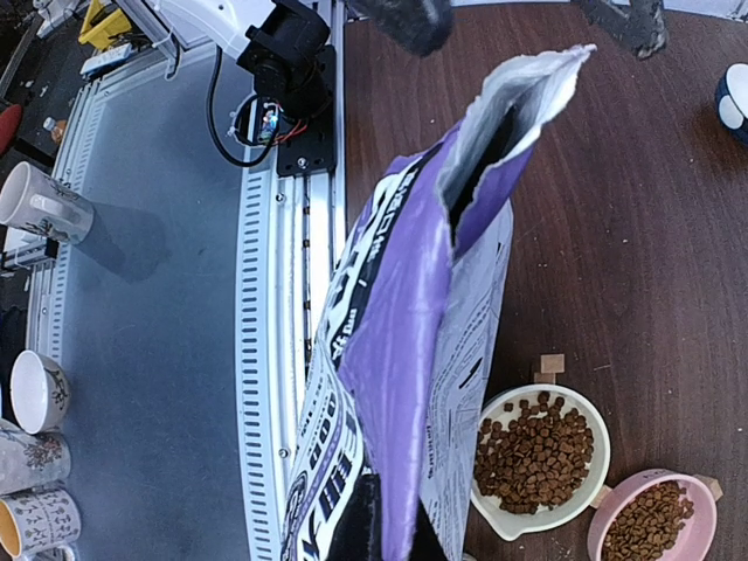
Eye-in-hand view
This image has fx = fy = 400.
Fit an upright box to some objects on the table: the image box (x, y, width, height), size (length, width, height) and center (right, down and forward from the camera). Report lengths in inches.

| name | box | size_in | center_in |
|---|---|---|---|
| white bowl | [471, 385, 139, 156] | [5.1, 4.7, 2.4] | [5.7, 6.0, 11.7] |

